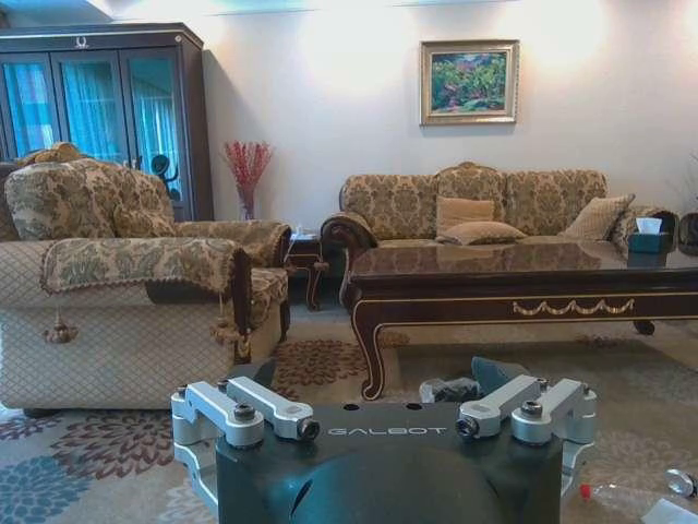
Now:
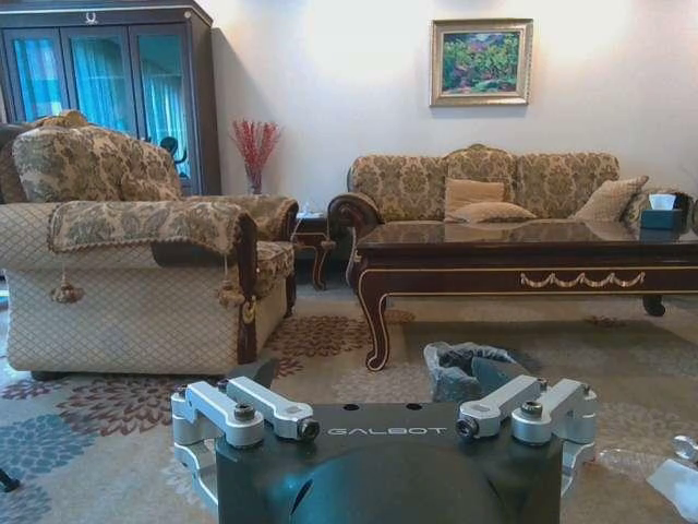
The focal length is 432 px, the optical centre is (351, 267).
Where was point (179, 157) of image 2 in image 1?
[170, 175]
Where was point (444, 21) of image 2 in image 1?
[432, 42]
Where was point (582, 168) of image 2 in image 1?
[571, 185]
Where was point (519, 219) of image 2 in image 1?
[510, 239]
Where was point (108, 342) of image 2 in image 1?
[102, 378]
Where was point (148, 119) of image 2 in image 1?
[139, 140]
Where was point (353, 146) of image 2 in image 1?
[345, 164]
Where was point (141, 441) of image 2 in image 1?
[137, 484]
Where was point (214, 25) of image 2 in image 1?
[204, 47]
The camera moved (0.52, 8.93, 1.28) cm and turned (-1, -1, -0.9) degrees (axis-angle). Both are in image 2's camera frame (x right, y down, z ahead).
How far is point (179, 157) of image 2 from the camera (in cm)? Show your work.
Same point in image 1: (170, 175)
Lens distortion: small
Corrected for the turn = (170, 175) rotated by (1, 1, 0.9) degrees = (180, 165)
Shift in y = 165 − 157 = 8 px, too small to triangulate
Estimated depth ≈ 335.9 cm
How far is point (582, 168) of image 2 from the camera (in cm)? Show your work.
Same point in image 1: (571, 185)
Lens distortion: small
Corrected for the turn = (571, 185) rotated by (1, 1, 0.9) degrees = (583, 180)
Shift in y = 180 − 168 = 12 px
Pixels from centre = 180 − 267 = -87 px
Depth = (focal length × move down − pixels from centre × move ahead) / shift = (432 × 8.93 − (-87) × 1.28) / 12 = (3857.76 − (-111.36)) / 12 = 3969.12 / 12 = 330.8 cm
